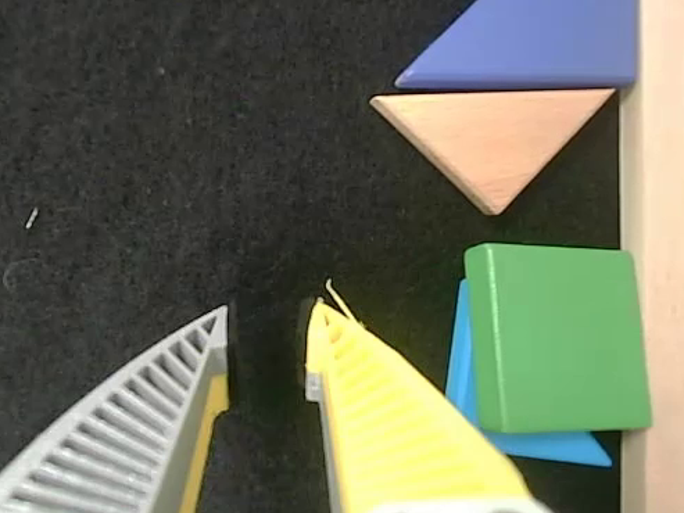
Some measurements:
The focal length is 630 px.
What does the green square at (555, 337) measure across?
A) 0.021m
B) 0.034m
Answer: B)
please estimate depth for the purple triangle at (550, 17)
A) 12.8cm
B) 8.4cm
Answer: A)
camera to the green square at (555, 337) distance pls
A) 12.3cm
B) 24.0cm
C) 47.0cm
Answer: A)
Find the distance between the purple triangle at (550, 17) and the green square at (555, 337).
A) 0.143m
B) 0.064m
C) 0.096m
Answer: B)
